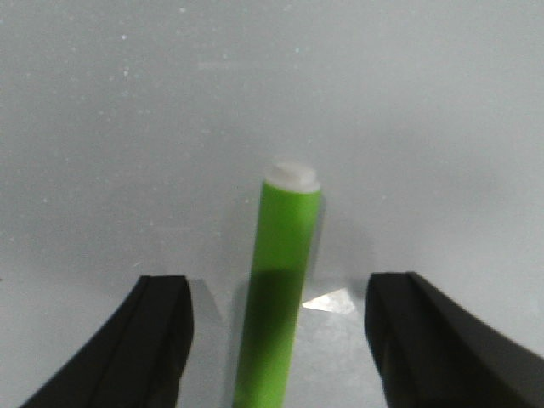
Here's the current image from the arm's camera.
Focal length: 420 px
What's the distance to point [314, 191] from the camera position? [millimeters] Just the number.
111
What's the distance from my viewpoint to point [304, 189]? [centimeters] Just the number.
11.0
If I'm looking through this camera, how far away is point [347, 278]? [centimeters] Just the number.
12.9
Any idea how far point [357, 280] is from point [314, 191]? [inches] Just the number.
1.4
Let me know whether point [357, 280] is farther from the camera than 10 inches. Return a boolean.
False
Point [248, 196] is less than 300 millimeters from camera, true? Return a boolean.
True
